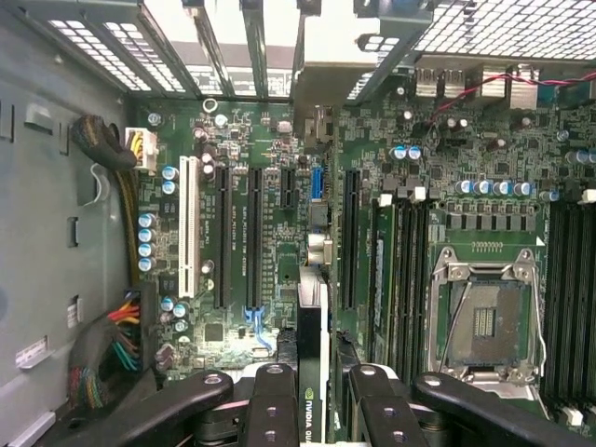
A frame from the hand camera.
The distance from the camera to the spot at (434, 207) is 9.0 inches.
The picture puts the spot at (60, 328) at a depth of 6.5 inches.
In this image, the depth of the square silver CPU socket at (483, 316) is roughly 9.7 inches.
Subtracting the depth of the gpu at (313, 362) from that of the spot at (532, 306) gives 4.8 inches.
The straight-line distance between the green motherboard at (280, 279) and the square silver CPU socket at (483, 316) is 5.5 inches.
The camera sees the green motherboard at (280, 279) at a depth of 9.4 inches.
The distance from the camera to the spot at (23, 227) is 5.5 inches.
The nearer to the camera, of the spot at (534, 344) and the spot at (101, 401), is the spot at (101, 401).
